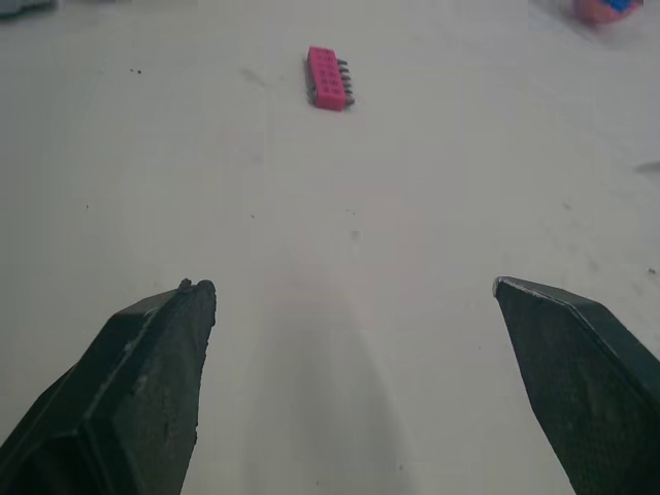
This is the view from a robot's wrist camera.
farther from lens, the surface at x=615, y=453 or the surface at x=251, y=449 ... the surface at x=251, y=449
farther from lens, the surface at x=257, y=71 or the surface at x=272, y=467 ... the surface at x=257, y=71
farther from lens, the surface at x=268, y=371 or the surface at x=269, y=163 ... the surface at x=269, y=163
